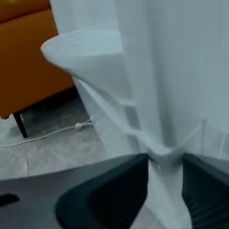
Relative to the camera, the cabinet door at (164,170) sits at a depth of 0.106 meters.
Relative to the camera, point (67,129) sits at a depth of 0.790 meters.
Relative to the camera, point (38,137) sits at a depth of 0.808 meters.
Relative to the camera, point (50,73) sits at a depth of 0.742 meters.
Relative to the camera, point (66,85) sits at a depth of 0.811 meters.
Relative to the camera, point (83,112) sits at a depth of 0.861 meters.
